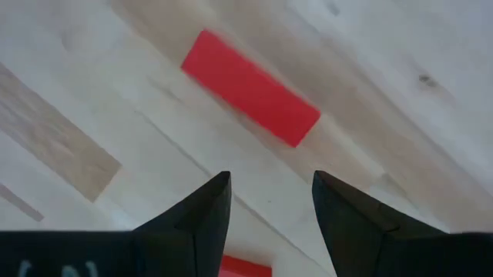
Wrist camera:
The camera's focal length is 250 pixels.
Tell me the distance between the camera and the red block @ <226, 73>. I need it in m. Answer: The camera is 0.15 m from the red block @ <226, 73>.
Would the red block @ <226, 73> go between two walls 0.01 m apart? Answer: no
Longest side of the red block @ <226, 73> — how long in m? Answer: I make the red block @ <226, 73> about 0.09 m.
